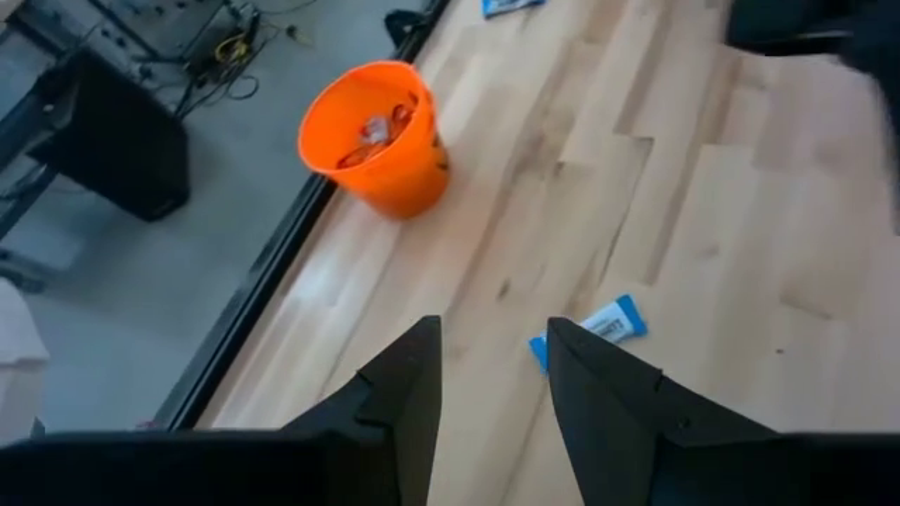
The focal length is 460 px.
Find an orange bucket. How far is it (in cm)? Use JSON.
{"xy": [398, 177], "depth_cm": 46.0}
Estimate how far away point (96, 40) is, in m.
2.71
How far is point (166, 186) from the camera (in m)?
2.09
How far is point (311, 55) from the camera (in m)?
2.42
